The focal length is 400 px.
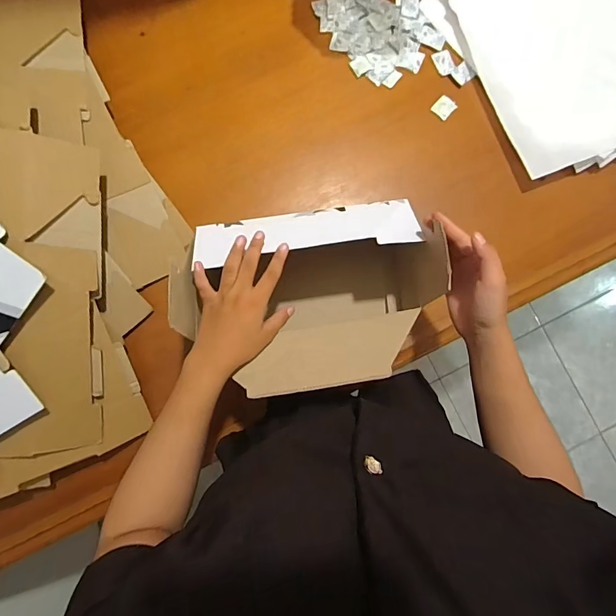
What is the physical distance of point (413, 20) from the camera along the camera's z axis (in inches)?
24.94

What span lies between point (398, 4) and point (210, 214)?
0.452 m

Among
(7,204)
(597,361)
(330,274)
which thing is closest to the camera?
(7,204)

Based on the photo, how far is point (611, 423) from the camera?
1310mm

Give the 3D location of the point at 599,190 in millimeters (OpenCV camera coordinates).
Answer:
(453, -182, 617)

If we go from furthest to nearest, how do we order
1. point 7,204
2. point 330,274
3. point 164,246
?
point 330,274 > point 164,246 > point 7,204

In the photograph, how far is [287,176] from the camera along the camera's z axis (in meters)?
0.624

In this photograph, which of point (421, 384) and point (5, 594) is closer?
point (421, 384)

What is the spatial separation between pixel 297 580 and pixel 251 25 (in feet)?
2.426

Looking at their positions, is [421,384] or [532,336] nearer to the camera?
[421,384]

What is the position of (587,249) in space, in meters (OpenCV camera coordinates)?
(0.435, -0.091, 0.616)

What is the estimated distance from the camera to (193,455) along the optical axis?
39.7 centimetres

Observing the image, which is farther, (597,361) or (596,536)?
(597,361)

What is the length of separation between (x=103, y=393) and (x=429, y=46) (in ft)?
2.341

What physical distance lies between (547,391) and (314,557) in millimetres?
1312

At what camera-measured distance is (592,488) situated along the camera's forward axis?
3.991 feet

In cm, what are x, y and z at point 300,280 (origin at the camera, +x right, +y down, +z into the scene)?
(-1.3, -4.9, 70.2)

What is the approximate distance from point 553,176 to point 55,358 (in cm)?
75.2

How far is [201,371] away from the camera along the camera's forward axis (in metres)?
0.409

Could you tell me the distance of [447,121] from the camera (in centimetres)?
63.0

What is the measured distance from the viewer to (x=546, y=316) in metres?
1.324

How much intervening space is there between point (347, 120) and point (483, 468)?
21.09 inches

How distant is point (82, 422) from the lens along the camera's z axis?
1.668 feet
